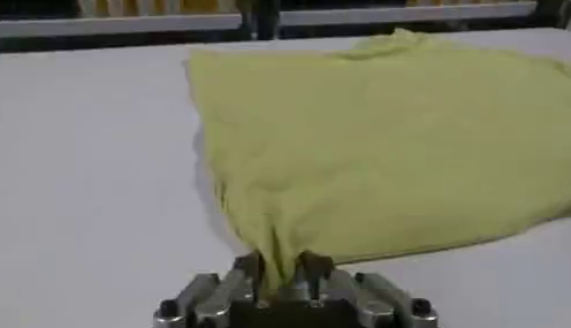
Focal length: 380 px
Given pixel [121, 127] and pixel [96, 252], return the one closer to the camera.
pixel [96, 252]
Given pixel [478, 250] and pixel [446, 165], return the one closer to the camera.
pixel [478, 250]
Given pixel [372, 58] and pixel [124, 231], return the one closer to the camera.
pixel [124, 231]
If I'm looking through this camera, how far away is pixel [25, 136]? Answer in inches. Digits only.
12.1
